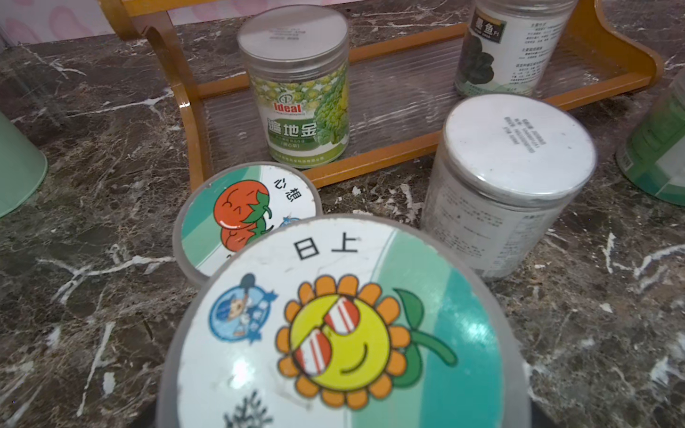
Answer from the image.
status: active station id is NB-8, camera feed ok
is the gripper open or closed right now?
i can't tell, since no gripper fingers are clearly visible in the photo.
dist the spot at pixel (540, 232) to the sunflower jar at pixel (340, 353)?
17cm
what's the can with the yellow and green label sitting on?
it's sitting on the rack with the orange-brown frame.
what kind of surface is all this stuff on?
a dark brown marble-look surface with white veins
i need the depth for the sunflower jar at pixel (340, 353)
7cm
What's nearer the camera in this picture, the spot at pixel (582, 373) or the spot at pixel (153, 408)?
the spot at pixel (153, 408)
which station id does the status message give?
the status message gives the station id as NB-8.
